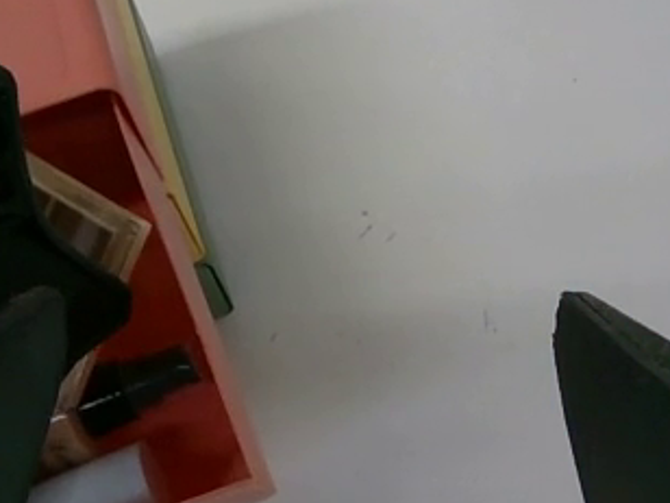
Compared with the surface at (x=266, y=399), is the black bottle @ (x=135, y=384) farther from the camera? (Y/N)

N.

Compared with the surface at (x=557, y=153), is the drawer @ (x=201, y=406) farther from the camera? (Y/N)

N.

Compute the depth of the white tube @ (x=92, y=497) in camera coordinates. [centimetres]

27.8 cm, roughly.

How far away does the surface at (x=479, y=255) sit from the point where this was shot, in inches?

That's 19.0 in.

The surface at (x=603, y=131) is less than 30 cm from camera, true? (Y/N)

N.

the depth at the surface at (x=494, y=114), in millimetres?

Its depth is about 522 mm.

